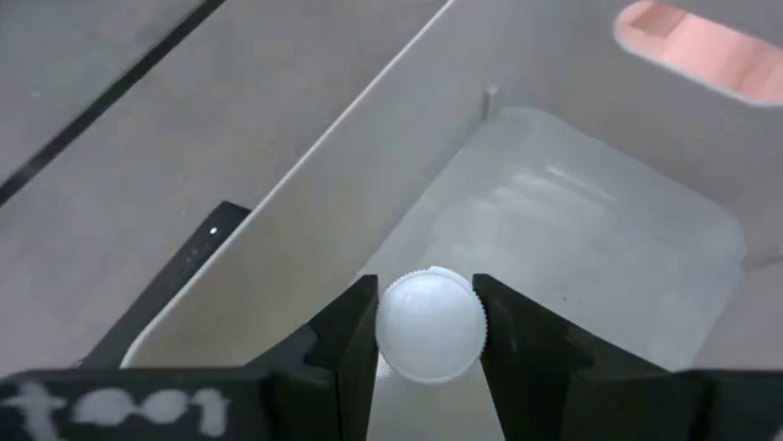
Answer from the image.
The sixth bottle is approximately 2.5 cm in width.
Of the sixth bottle and the basket, the camera is farther from the basket.
The distance separating the basket near (589, 246) and the sixth bottle near (430, 325) is roughly 10.6 cm.
